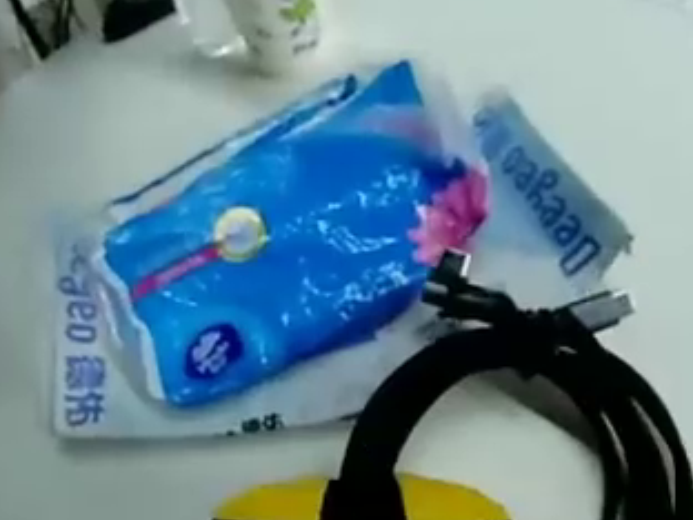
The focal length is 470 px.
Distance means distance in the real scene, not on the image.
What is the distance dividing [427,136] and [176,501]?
0.153 metres

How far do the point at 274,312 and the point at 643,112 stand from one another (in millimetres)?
215

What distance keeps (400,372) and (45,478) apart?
0.465 ft

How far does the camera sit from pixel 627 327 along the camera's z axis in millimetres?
143

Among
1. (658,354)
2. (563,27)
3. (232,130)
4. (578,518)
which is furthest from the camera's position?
(563,27)

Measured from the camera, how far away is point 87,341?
15.7 centimetres

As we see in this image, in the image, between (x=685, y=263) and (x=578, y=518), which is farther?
(x=685, y=263)

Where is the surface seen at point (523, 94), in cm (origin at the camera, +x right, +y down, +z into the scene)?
(9.4, -8.8, 22.7)

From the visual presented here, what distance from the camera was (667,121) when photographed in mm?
202

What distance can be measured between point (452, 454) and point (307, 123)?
0.125 meters

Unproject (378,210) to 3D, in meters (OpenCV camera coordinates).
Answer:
(0.011, -0.018, 0.165)

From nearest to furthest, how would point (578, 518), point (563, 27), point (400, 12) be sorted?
point (578, 518) < point (563, 27) < point (400, 12)

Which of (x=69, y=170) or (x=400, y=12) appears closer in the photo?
(x=69, y=170)

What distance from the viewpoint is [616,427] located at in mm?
117

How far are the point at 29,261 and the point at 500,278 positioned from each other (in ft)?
0.753

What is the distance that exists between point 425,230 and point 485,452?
0.251 ft

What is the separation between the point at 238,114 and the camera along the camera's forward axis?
0.826 feet

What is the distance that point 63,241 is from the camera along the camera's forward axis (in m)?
0.175

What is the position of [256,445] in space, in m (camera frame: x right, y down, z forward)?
(-0.029, 0.060, 0.140)

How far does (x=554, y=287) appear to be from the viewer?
0.142 meters

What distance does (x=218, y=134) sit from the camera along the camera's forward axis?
0.243 m

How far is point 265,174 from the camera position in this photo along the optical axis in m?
0.163

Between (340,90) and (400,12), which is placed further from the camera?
(400,12)
